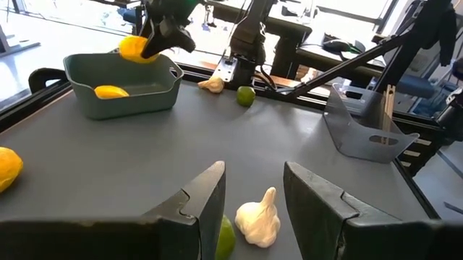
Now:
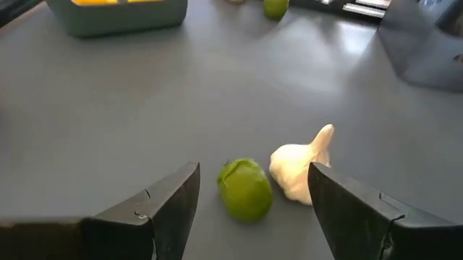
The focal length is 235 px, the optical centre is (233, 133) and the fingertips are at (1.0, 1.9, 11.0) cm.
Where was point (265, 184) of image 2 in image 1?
[230, 229]
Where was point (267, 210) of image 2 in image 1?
[232, 250]
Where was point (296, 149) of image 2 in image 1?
[253, 204]
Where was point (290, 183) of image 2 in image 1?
[249, 230]
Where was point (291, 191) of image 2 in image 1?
[249, 235]
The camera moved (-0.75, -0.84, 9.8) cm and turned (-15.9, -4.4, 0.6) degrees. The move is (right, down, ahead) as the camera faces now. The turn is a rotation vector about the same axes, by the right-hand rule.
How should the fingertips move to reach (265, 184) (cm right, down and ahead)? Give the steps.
Match in image 1: (230, 229)
Lens distortion: small
Without the rotation = (230, 229) rotated by (15.9, 4.4, -0.6) degrees = (248, 159)
Parallax in y = 159 - 184 = -25 px
Pixels from centre = 159 - 133 = 26 px
Depth = (focal length × move down - pixels from centre × move ahead) / parallax = (235 × (-0.84) - 26 × 9.8) / (-25) = (-197.4 - 254.8) / (-25) = -452.2 / (-25) = 18.1 cm
Right of the camera = (x - centre x) × depth / focal length = (265 - 233) × 18.1 / 235 = 2.5 cm
Down from the camera = (y - centre y) × depth / focal length = (184 - 133) × 18.1 / 235 = 3.9 cm
From the fingertips = (right, down, depth) - fingertips = (2.5, 3.9, 18.1) - (1.0, 1.9, 11.0) = (1.5, 2.0, 7.1) cm
If I closed now, would that point be between the fingertips? no
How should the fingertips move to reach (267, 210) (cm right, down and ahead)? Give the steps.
Match in image 1: (232, 250)
Lens distortion: small
Without the rotation = (232, 250) rotated by (15.9, 4.4, -0.6) degrees = (250, 177)
Parallax in y = 177 - 210 = -33 px
Pixels from centre = 177 - 133 = 44 px
Depth = (focal length × move down - pixels from centre × move ahead) / parallax = (235 × (-0.84) - 44 × 9.8) / (-33) = (-197.4 - 431.2) / (-33) = -628.6 / (-33) = 19.0 cm
Right of the camera = (x - centre x) × depth / focal length = (267 - 233) × 19.0 / 235 = 2.7 cm
Down from the camera = (y - centre y) × depth / focal length = (210 - 133) × 19.0 / 235 = 6.2 cm
From the fingertips = (right, down, depth) - fingertips = (2.7, 6.2, 19.0) - (1.0, 1.9, 11.0) = (1.7, 4.3, 8.0) cm
If I closed now, would that point be between the fingertips? no
